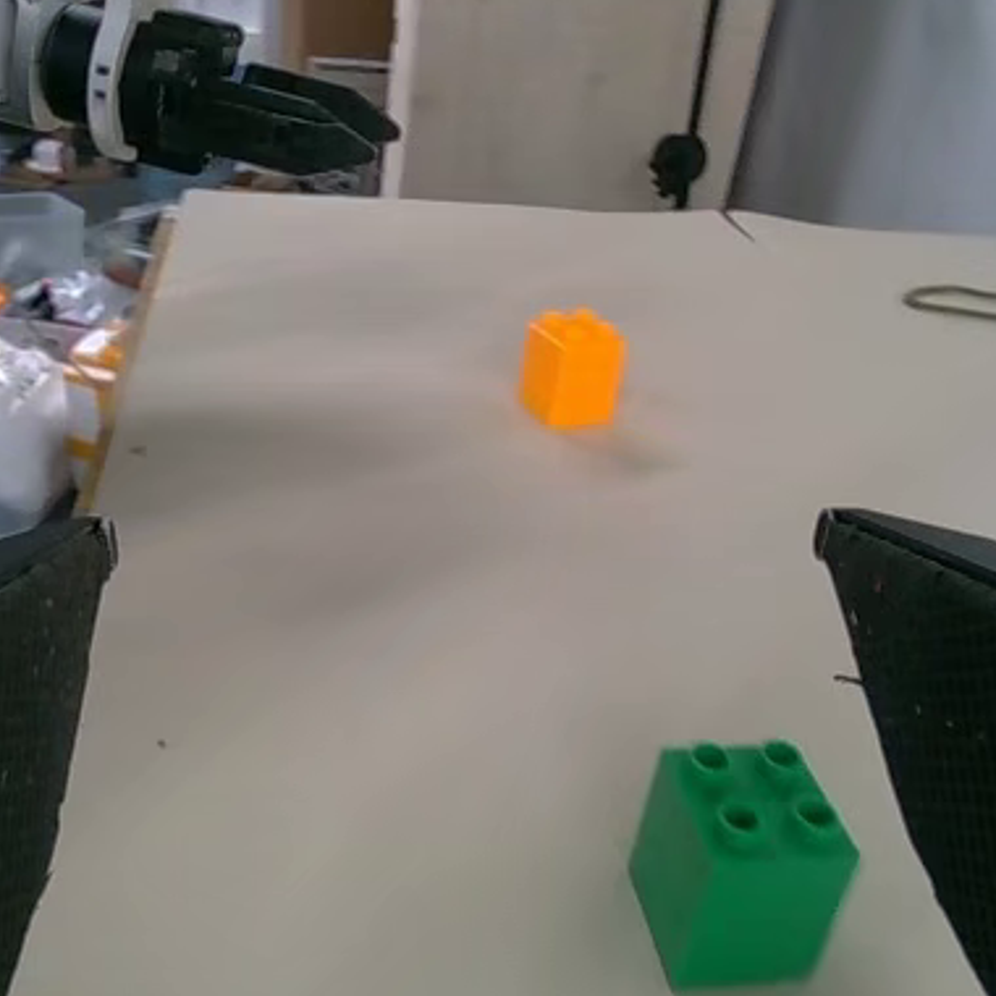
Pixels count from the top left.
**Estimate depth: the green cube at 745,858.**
Around 8.0 in.

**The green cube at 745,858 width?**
Around 2.0 in.

